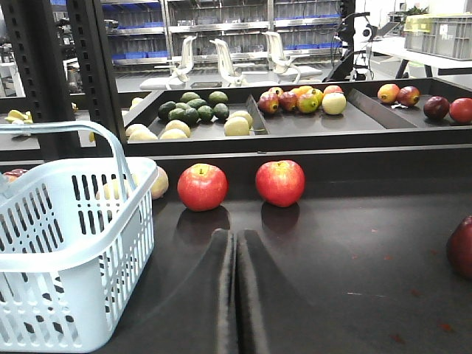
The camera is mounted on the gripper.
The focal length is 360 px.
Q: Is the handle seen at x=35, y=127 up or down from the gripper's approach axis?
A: down
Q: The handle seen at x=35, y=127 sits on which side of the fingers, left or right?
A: left
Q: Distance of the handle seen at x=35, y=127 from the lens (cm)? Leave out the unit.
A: 42.0
